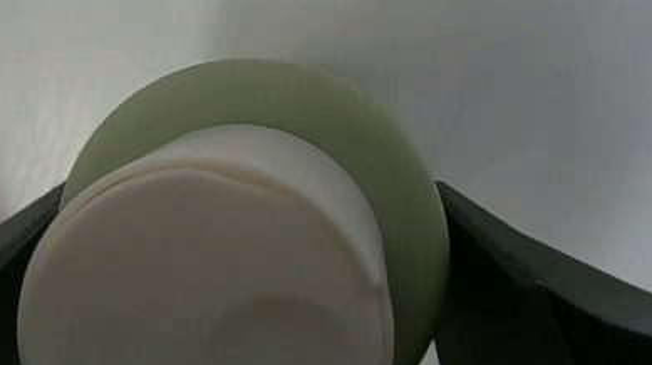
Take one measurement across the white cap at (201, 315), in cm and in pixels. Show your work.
Actual size ≈ 4.6 cm
Opposite edges: (19, 315), (391, 315)
Size in the image = 391 - 19 = 372 px
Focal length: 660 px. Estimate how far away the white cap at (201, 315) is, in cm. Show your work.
Depth = focal length * actual size / size in the image = 660 * 4.6 / 372 = 8.2 cm
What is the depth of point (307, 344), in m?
0.08
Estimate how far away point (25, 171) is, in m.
0.24
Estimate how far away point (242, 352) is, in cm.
7.7
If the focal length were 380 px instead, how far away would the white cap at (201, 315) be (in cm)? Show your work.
Depth = focal length * actual size / size in the image = 380 * 4.6 / 372 = 4.7 cm
